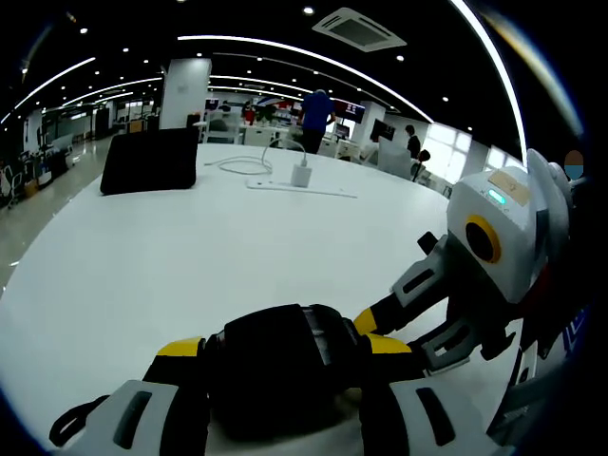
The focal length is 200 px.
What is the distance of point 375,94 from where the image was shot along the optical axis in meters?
4.228

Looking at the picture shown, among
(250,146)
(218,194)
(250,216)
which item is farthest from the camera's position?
(250,146)

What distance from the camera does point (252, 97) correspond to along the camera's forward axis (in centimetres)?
498.3

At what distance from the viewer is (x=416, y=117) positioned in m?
4.425

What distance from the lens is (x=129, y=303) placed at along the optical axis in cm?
14.2

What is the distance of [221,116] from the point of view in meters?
2.378

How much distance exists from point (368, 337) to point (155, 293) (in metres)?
0.188

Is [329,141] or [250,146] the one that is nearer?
[250,146]

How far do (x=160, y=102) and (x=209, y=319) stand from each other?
634.9 centimetres

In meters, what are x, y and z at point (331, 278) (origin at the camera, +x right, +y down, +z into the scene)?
(0.045, 0.043, 0.235)

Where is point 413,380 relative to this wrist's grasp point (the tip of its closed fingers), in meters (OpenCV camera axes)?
(0.043, -0.005, -0.061)

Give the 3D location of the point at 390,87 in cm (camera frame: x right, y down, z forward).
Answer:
(238.3, -375.3, 343.4)

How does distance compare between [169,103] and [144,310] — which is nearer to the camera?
[144,310]

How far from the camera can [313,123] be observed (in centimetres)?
269.6

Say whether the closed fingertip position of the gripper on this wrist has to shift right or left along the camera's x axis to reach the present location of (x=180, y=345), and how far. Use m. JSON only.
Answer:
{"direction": "left", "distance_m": 0.059}

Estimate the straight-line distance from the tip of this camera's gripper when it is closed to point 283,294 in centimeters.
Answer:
8.8

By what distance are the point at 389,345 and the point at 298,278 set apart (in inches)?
5.85

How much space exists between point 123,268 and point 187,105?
5943 mm

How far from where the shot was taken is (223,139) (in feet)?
8.344

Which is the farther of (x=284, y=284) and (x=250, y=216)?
(x=250, y=216)

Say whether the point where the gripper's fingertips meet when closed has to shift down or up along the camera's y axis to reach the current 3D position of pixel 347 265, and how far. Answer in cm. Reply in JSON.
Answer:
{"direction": "up", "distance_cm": 2.7}

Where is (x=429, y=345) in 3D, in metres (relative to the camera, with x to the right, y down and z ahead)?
(0.089, 0.067, 0.098)

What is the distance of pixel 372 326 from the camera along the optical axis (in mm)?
136

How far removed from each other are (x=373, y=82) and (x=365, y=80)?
1.100 feet

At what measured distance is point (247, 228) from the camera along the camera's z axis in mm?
289

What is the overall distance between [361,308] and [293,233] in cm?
15.0

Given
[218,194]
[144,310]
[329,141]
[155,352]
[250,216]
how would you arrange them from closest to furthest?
[155,352] < [144,310] < [250,216] < [218,194] < [329,141]
